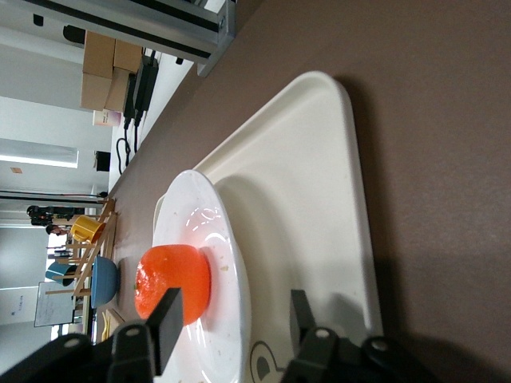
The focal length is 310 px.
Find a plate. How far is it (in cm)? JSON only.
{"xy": [210, 353], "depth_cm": 27.1}
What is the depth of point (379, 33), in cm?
14.7
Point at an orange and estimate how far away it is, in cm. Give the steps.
Location: (168, 266)
Edges: (135, 277), (210, 288)
Span in pixels = √((210 − 135)² + (288 − 277)²) = 76 px
True span ≈ 6.3 cm
Depth = focal length × true span ÷ span in pixels = 310 × 6.3 ÷ 76 = 25.7 cm
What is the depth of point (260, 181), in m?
0.225
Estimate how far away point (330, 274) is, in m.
0.158
